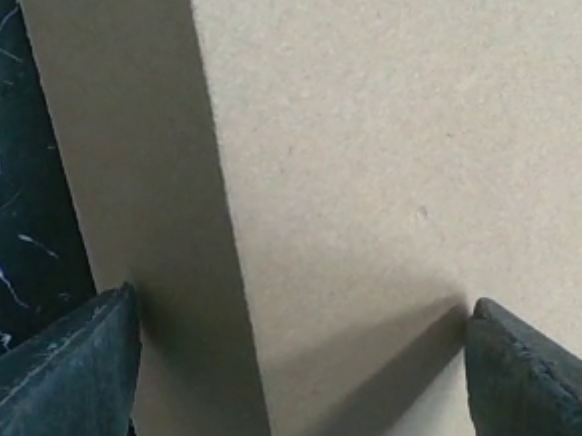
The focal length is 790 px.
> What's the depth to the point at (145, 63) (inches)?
4.4 inches
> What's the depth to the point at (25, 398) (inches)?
3.7 inches
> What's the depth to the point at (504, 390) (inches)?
4.6 inches
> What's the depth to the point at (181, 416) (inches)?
5.8 inches
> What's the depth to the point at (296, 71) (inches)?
4.3 inches
